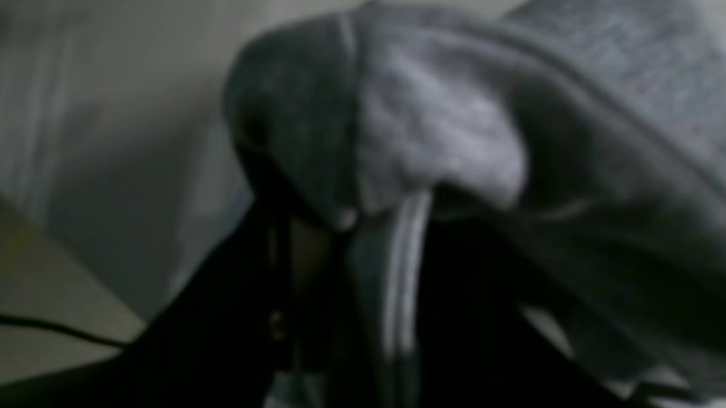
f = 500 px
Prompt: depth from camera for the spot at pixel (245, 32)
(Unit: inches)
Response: 10.1

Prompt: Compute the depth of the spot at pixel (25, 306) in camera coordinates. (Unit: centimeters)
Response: 108.9

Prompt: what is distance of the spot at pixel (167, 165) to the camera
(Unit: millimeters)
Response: 253

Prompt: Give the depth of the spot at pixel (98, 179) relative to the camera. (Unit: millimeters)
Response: 257

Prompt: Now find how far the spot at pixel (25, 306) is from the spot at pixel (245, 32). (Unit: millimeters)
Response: 1140

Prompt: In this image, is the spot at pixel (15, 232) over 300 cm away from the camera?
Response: nope

